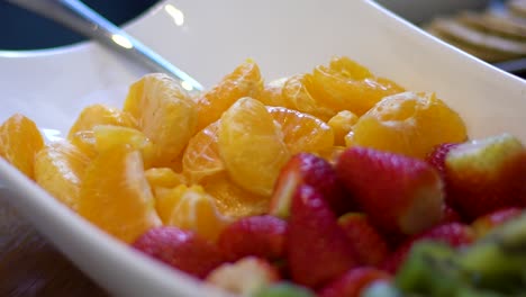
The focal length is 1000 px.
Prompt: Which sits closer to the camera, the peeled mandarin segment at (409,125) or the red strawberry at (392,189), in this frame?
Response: The red strawberry.

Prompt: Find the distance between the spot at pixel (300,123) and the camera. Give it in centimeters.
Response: Around 37.8 centimeters.

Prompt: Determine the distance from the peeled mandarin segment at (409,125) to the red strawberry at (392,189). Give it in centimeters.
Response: Around 6.9 centimeters.

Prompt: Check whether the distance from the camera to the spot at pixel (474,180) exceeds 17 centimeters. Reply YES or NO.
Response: YES.

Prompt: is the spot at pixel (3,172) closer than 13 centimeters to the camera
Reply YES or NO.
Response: NO.

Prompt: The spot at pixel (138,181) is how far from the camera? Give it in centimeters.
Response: Around 34.4 centimeters.

